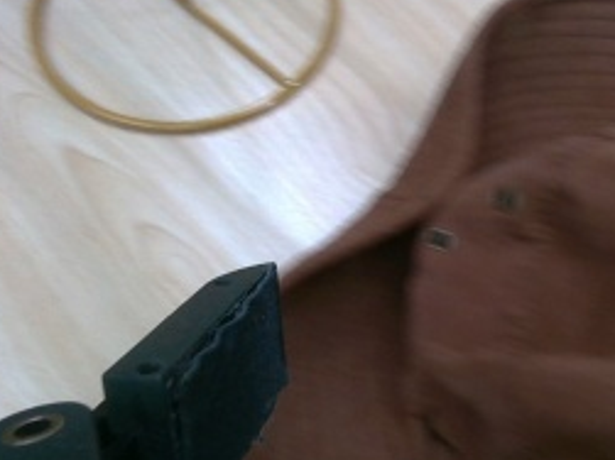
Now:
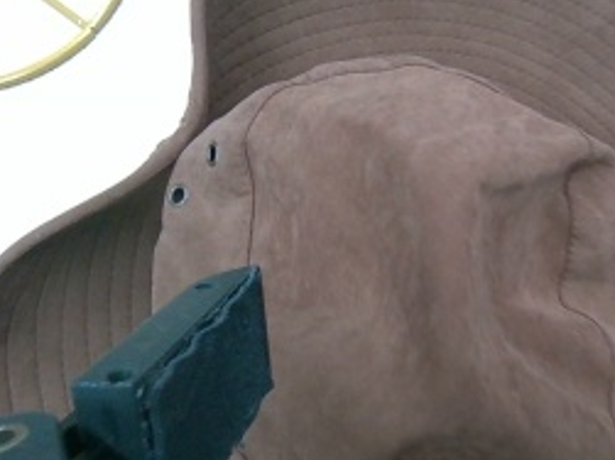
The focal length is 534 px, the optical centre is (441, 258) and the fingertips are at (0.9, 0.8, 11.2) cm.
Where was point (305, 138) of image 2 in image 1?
out of view
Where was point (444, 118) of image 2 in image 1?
out of view
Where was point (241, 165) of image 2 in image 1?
[543, 211]
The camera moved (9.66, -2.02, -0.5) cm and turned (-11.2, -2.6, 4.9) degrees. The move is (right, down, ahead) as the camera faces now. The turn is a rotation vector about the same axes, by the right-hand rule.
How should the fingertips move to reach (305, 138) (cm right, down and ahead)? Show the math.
In image 1: out of view, so can't triangulate
Estimated depth ≈ 14.8 cm
Right of the camera = (x - centre x) × depth / focal length = (305 - 441) × 14.8 / 534 = -3.8 cm
Down from the camera = (y - centre y) × depth / focal length = (138 - 258) × 14.8 / 534 = -3.3 cm
Offset = (right, down, depth) - fingertips = (-3.8, -3.3, 14.8) - (0.9, 0.8, 11.2) = (-4.7, -4.1, 3.6) cm
Between the fingers? no
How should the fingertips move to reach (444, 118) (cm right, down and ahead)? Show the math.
In image 1: out of view, so can't triangulate
Estimated depth ≈ 14.6 cm
Right of the camera = (x - centre x) × depth / focal length = (444 - 441) × 14.6 / 534 = 0.1 cm
Down from the camera = (y - centre y) × depth / focal length = (118 - 258) × 14.6 / 534 = -3.8 cm
Offset = (right, down, depth) - fingertips = (0.1, -3.8, 14.6) - (0.9, 0.8, 11.2) = (-0.8, -4.6, 3.4) cm
Between the fingers? no
